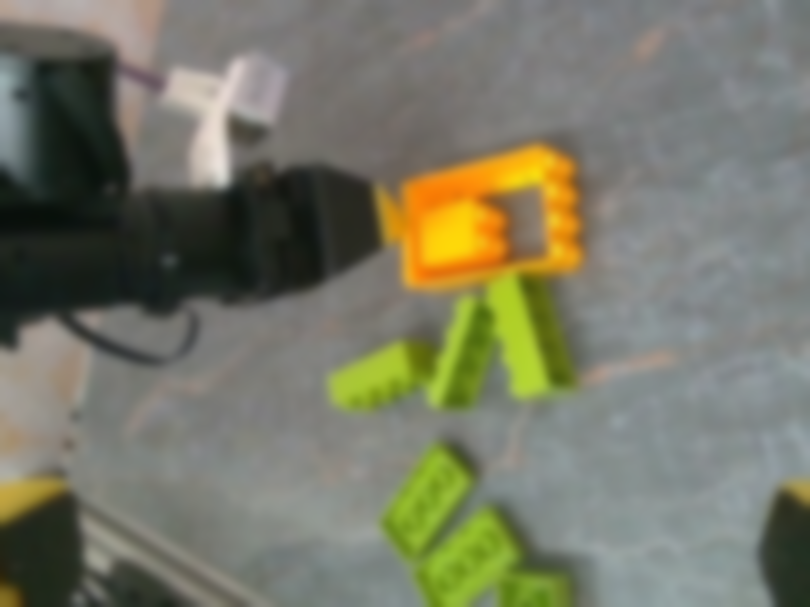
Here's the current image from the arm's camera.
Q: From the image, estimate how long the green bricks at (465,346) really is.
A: 6.4cm
